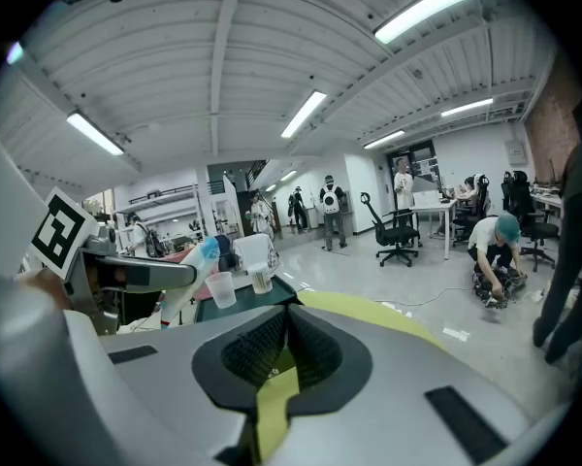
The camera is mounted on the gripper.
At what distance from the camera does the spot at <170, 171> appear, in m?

about 2.87 m

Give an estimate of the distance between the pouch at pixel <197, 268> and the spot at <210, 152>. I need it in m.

about 4.18 m

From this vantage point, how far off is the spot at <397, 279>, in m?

about 1.60 m

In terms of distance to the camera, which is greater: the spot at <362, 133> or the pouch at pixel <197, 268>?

the spot at <362, 133>

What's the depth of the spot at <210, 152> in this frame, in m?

about 3.20 m

